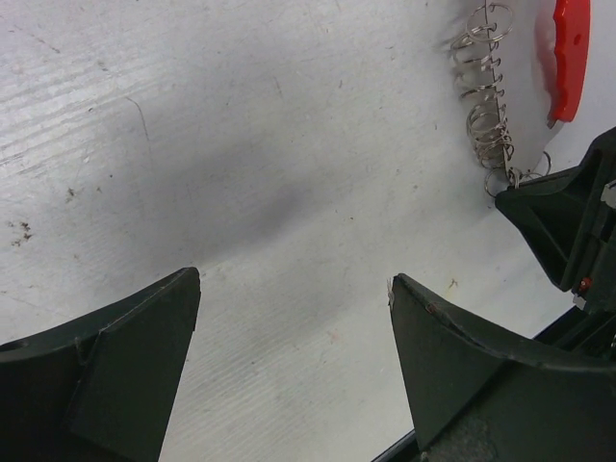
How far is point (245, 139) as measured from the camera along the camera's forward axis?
0.193m

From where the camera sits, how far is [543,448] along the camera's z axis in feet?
0.185

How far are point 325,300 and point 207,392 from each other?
89mm

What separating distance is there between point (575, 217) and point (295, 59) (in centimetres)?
16.5

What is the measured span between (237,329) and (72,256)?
93mm

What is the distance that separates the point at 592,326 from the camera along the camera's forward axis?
37.1cm

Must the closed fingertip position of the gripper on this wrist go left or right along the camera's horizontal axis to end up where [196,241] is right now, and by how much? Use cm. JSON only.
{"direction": "left", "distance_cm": 5.2}

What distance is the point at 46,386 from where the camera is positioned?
0.063 metres

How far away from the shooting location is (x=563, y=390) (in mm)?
48

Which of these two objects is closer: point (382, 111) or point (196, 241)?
point (196, 241)

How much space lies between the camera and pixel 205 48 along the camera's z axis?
0.572 ft

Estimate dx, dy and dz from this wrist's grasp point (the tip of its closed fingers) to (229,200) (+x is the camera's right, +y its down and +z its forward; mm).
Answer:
(-35, -35, 48)

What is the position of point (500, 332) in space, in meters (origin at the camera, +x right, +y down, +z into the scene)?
(0.046, 0.023, 0.089)

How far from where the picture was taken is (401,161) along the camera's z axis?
0.234 m

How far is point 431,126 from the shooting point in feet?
0.775

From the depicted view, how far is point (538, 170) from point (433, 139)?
10.8 cm

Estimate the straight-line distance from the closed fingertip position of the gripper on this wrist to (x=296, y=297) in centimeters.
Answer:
8.2

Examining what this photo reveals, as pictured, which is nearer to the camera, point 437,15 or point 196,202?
point 196,202

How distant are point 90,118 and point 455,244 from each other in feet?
0.774

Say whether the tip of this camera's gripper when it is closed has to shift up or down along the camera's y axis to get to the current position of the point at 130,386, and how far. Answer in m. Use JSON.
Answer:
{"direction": "down", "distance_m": 0.020}

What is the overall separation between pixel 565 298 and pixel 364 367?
0.218 metres

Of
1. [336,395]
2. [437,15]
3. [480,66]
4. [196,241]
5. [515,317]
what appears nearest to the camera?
[196,241]

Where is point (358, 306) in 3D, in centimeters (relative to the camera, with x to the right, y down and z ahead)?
(3.5, 4.7, 25.0)

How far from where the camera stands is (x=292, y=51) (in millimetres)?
190

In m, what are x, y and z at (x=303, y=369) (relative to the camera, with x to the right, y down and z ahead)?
(-0.002, 0.087, 0.245)

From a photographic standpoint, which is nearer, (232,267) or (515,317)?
(232,267)

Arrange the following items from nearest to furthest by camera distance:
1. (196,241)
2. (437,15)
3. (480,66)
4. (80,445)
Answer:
(80,445)
(196,241)
(437,15)
(480,66)
